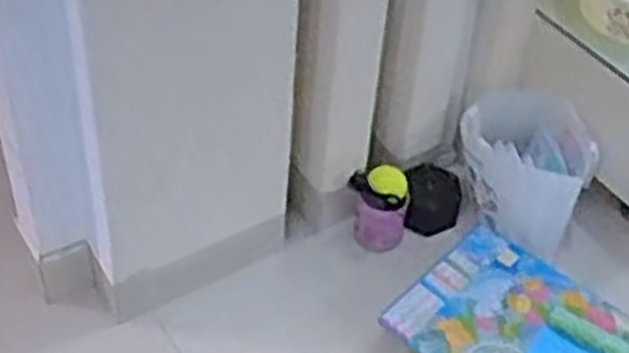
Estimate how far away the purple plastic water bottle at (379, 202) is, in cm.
154.0
